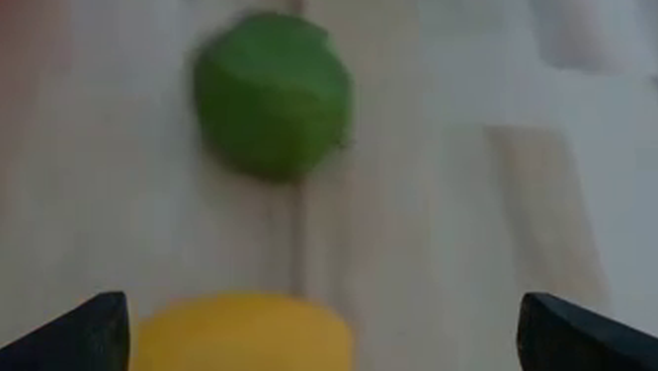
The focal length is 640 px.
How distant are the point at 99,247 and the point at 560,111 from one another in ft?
0.52

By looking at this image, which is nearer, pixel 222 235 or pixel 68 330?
pixel 68 330

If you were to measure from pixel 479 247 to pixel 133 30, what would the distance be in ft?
0.45

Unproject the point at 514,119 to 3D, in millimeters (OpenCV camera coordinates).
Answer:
(61, -22, 223)

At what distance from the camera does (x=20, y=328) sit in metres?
0.16

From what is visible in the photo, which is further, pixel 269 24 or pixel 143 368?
pixel 269 24

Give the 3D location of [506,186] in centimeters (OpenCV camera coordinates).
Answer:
(5.5, 0.1, 20.7)

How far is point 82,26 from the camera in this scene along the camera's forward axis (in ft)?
0.72

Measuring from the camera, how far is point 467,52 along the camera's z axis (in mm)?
237

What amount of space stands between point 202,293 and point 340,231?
44mm

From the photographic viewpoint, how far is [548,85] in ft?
0.76

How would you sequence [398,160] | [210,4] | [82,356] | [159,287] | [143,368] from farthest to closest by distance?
[210,4], [398,160], [159,287], [143,368], [82,356]

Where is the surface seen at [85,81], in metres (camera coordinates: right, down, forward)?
(-0.080, -0.034, 0.206)

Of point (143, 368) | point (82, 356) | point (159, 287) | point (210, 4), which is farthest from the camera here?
point (210, 4)

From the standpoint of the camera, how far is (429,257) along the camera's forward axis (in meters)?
0.19

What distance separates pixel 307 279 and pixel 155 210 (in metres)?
0.05

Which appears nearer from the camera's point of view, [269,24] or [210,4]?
[269,24]

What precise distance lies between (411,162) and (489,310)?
0.05 metres

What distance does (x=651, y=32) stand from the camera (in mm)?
255

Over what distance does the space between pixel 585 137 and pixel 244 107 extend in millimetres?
118

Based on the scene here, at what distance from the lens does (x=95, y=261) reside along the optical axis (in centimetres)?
17.4

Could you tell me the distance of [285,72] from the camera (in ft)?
0.57

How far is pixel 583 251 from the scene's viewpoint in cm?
19.9
